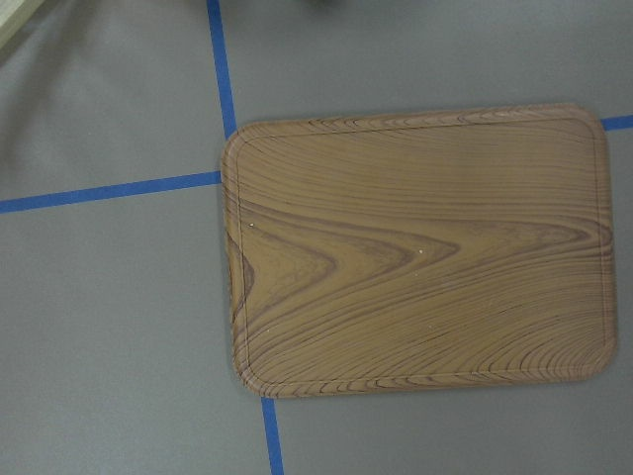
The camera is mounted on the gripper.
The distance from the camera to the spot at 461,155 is 362 mm.
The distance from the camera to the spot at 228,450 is 371 mm.
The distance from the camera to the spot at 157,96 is 371 mm.
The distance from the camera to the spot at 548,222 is 363 mm.
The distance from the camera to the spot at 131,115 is 372 mm.
